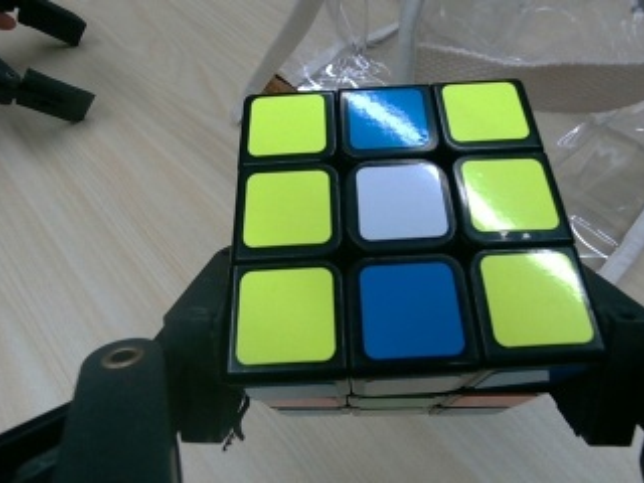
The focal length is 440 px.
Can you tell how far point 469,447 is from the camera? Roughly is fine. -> Approx. 19 centimetres
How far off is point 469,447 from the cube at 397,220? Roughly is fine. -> Approx. 16 centimetres
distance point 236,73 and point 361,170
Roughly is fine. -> Approx. 30 centimetres
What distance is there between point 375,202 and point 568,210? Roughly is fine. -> Approx. 23 centimetres
